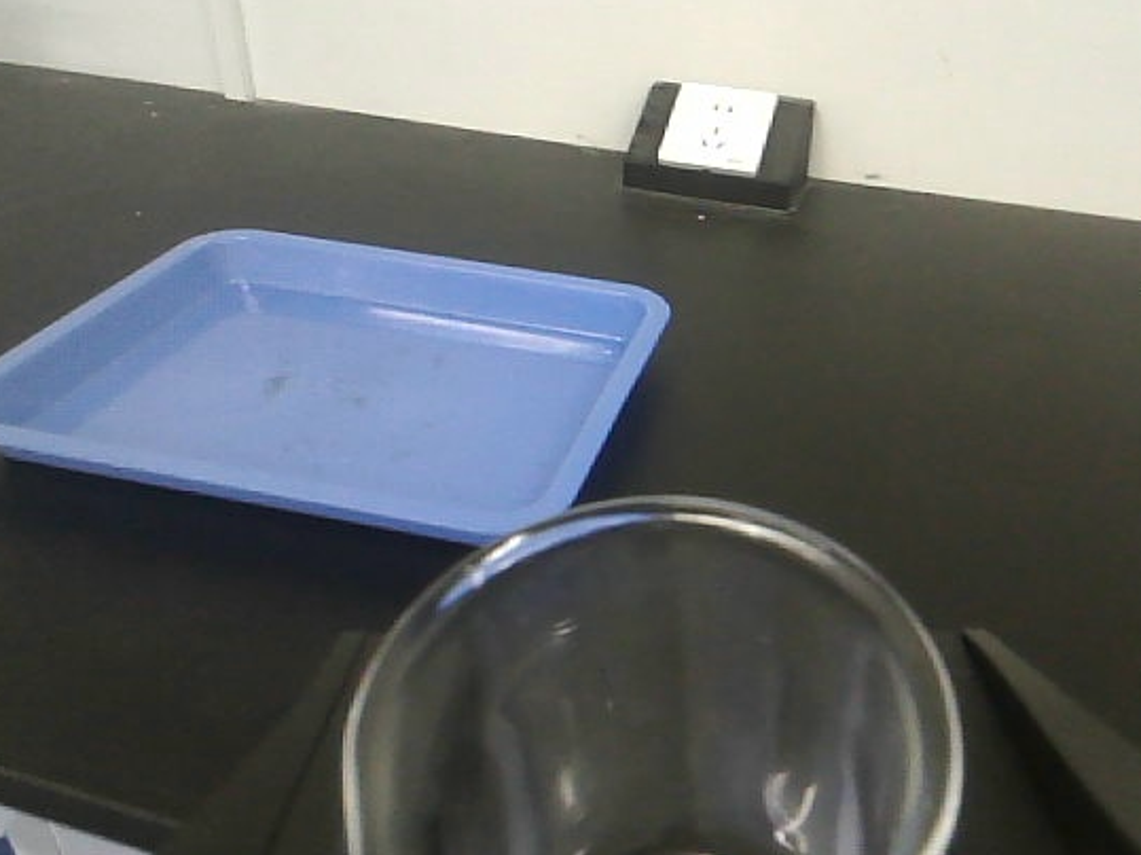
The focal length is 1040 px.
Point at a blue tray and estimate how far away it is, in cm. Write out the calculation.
Position in the image: (418, 392)
Endpoints: (33, 336), (613, 422)
Size in pixels = √((613 − 33)² + (422 − 336)²) = 586 px
True size ≈ 32.7 cm
Depth = focal length × true size / size in pixels = 1040 × 32.7 / 586 = 58.0 cm
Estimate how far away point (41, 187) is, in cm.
84.6
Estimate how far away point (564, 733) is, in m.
0.116
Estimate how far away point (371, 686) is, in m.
0.097
